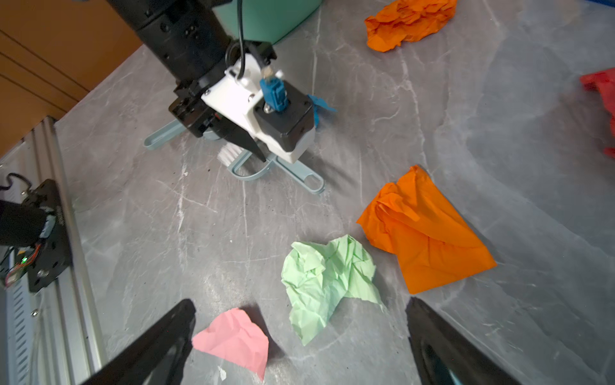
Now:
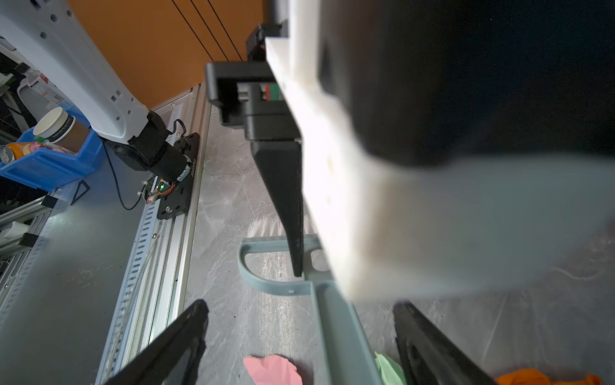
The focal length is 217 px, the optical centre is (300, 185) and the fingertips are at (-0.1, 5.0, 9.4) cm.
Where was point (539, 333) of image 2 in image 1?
[383, 162]
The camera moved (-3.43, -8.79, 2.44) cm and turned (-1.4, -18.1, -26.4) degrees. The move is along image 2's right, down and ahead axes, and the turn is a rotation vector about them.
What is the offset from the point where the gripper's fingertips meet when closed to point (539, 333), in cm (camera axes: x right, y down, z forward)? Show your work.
In image 1: (383, 162)
Lens distortion: small, but non-square pixels can throw off triangulation
Depth by eye: about 18.9 cm
Right of the camera: about 20.9 cm
Down from the camera: about 12.1 cm
From the fingertips = (right, down, depth) - fingertips = (20.9, 12.1, 18.9) - (-0.1, 5.0, 9.4) = (21.0, 7.1, 9.5) cm
Would closing now pinch that exact spot? no
